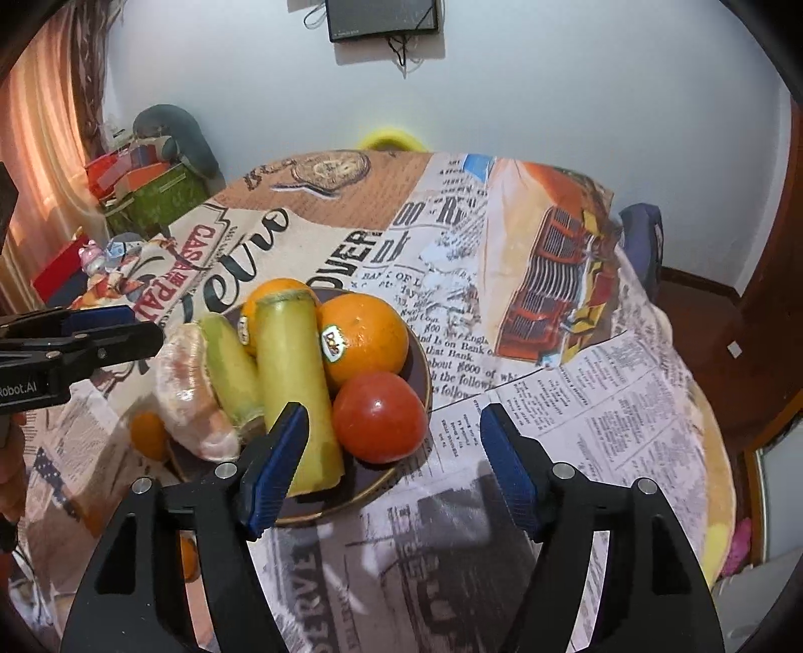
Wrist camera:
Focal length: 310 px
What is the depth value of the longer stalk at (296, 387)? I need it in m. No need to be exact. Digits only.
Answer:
0.15
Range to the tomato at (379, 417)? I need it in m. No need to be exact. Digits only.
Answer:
0.14
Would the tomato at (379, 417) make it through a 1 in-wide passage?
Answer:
nope
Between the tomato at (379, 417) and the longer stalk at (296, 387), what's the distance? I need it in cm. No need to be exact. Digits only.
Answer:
4
